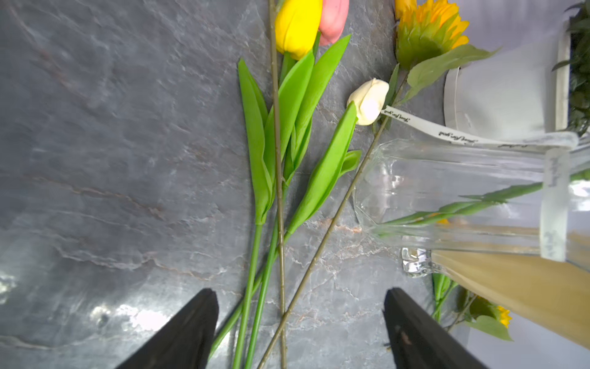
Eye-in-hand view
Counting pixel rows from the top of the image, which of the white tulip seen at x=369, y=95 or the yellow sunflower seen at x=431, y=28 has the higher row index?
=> the white tulip
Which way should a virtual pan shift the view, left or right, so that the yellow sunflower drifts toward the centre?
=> right
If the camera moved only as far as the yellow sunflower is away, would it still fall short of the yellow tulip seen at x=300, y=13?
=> no
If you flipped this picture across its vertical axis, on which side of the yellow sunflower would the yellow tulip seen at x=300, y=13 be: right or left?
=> right
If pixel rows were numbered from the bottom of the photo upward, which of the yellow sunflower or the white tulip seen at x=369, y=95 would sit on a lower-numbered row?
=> the white tulip
